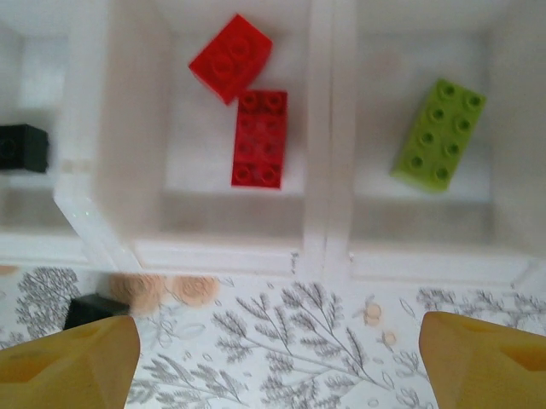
Operator: Does a tool sliding straight from the black cube seen at column 21, row 146 to the green brick seen at column 438, row 133 move toward the image's right edge?
Robot: yes
Operator: From the camera's view, which side of the black cube seen at column 21, row 146 should I push, left or right, to slide it away from the green brick seen at column 438, row 133?
Robot: right
